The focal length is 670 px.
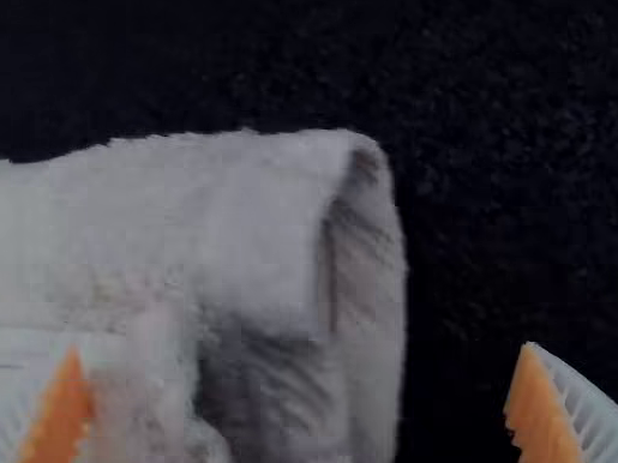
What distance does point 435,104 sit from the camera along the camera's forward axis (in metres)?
0.13

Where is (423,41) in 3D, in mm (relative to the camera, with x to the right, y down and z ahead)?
(25, -41, 135)

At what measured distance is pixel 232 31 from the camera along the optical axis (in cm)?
15.1

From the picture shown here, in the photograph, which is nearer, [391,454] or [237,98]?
[391,454]

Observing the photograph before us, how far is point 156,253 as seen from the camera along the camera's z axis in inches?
4.30

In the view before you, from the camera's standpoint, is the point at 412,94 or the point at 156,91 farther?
the point at 156,91

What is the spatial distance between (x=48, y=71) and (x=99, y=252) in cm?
8.1

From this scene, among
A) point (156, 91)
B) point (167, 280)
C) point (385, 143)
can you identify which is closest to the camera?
point (167, 280)

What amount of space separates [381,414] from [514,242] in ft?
0.13

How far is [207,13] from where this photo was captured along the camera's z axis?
0.508 ft

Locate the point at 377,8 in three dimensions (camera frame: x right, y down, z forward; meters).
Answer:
(0.016, -0.050, 0.141)

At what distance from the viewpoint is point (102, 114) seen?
6.22 inches

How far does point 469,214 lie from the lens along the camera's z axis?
12.4 cm

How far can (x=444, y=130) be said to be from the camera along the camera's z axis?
129 mm

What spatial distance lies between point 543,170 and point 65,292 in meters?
0.10

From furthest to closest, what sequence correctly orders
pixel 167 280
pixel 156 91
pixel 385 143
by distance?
pixel 156 91
pixel 385 143
pixel 167 280

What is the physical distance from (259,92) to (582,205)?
0.241 ft

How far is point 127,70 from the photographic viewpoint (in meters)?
0.16

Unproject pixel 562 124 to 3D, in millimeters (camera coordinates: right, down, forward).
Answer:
(51, -22, 122)

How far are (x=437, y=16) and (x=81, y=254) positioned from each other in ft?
0.29

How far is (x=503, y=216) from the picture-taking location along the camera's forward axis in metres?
0.12

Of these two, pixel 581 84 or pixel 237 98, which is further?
pixel 237 98

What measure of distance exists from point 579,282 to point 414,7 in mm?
69
